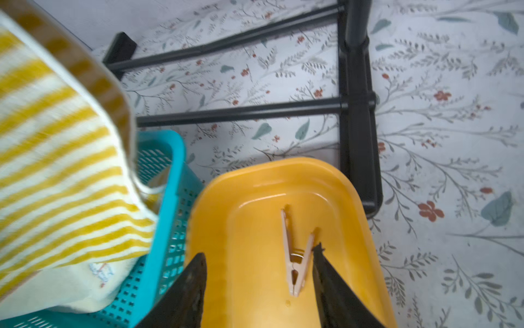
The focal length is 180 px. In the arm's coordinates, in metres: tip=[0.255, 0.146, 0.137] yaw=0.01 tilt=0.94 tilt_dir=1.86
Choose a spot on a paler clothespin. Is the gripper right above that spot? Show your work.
Paler clothespin: pixel (295, 267)
Spot straight below the gripper: (300, 258)
Offset right in the image: about -0.005 m
Offset up in the image: about -0.008 m
Image right, in the arm's axes = (cos(yaw), sin(yaw)) = (cos(0.01), sin(0.01)) = (1.000, 0.010)
Image up, in the arm's axes = (-sin(yaw), cos(yaw)) = (-0.010, 1.000)
Move = offset right * image right + offset up * image up = -0.005 * (1.000, 0.010) + (-0.008) * (-0.010, 1.000) = (-0.005, -0.008) m
Goal = tip + move = (0.255, 0.146) + (-0.005, -0.008) = (0.250, 0.138) m
Distance to move = sqrt((-0.005)^2 + (-0.008)^2) = 0.009 m
Lined up (within 0.02 m)? 0.009 < 0.02, so yes
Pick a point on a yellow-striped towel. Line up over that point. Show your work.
Yellow-striped towel: pixel (75, 215)
Spot straight below the gripper: (300, 258)
Offset right in the image: about -0.205 m
Offset up in the image: about 0.034 m
Image right, in the arm's axes = (cos(yaw), sin(yaw)) = (cos(0.01), sin(0.01)) = (1.000, 0.010)
Image up, in the arm's axes = (-sin(yaw), cos(yaw)) = (-0.010, 1.000)
Move = offset right * image right + offset up * image up = -0.205 * (1.000, 0.010) + 0.034 * (-0.010, 1.000) = (-0.205, 0.032) m
Goal = tip + move = (0.255, 0.146) + (-0.205, 0.032) = (0.050, 0.178) m
Distance to move = sqrt((-0.205)^2 + 0.032^2) = 0.207 m
Lined up already (within 0.02 m)? 0.207 >= 0.02, so no
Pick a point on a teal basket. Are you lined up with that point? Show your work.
Teal basket: pixel (157, 270)
Spot straight below the gripper: (300, 258)
Offset right in the image: about -0.092 m
Offset up in the image: about -0.007 m
Image right, in the arm's axes = (cos(yaw), sin(yaw)) = (cos(0.01), sin(0.01)) = (1.000, 0.010)
Image up, in the arm's axes = (-sin(yaw), cos(yaw)) = (-0.010, 1.000)
Move = offset right * image right + offset up * image up = -0.092 * (1.000, 0.010) + (-0.007) * (-0.010, 1.000) = (-0.092, -0.008) m
Goal = tip + move = (0.255, 0.146) + (-0.092, -0.008) = (0.163, 0.138) m
Distance to move = sqrt((-0.092)^2 + (-0.008)^2) = 0.092 m
Lined up (within 0.02 m)? 0.092 >= 0.02, so no
